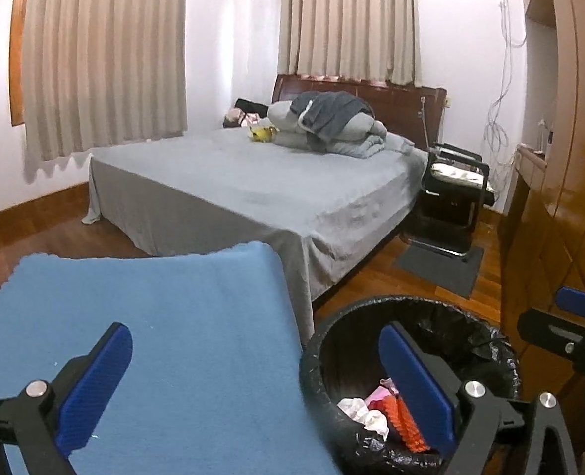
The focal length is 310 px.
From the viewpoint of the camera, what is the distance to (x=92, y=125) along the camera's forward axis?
197.8 centimetres

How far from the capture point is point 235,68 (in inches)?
122.93

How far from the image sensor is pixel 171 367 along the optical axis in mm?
356

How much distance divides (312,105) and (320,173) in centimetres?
62.6

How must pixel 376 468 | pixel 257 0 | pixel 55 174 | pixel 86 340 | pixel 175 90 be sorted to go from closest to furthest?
pixel 376 468 → pixel 86 340 → pixel 55 174 → pixel 175 90 → pixel 257 0

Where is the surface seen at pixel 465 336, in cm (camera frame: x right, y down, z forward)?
(30.7, 16.8, 45.0)

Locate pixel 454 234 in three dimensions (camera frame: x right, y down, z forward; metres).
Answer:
(1.184, -0.028, 1.988)

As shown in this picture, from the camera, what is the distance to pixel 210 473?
235mm

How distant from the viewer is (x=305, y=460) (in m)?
0.262

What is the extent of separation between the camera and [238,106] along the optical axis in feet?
10.767

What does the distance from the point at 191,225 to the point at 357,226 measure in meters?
0.692

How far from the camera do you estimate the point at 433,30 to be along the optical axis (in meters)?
2.019

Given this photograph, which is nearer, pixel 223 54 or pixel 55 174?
pixel 55 174

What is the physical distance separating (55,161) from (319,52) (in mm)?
2635

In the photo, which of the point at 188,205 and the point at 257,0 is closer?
the point at 188,205

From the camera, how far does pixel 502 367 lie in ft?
1.154

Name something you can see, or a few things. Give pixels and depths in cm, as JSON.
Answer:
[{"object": "grey sheet", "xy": [264, 186], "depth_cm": 119.2}, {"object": "blue cloth", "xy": [155, 339], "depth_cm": 39.4}]

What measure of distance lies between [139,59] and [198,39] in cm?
76.4
